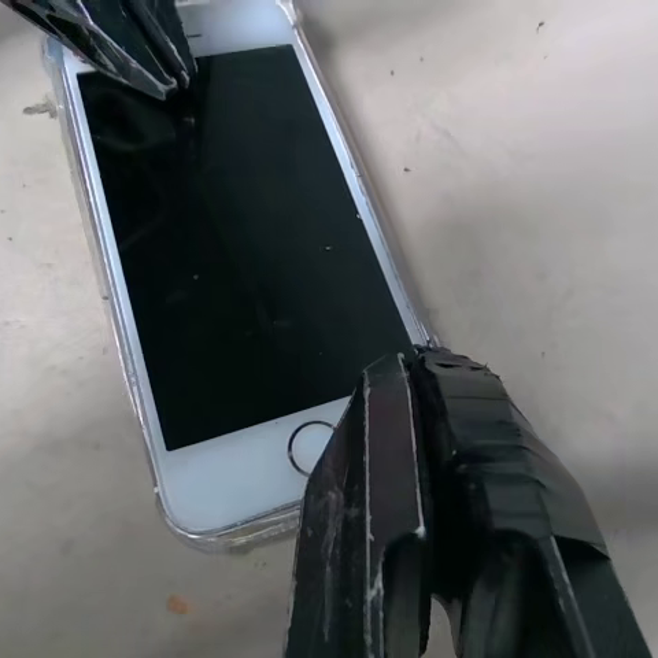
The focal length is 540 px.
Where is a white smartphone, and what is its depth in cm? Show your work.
Pixel: (255, 291)
Edge pixels: (108, 301), (381, 229)
Apparent size = √((381 − 108)² + (301 − 229)²) = 282 px
Actual size ≈ 5.7 cm
Distance = focal length × actual size ÷ apparent size = 540 × 5.7 ÷ 282 = 10.9 cm
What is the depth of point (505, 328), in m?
0.11
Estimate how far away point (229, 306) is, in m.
0.10
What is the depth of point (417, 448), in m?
0.07
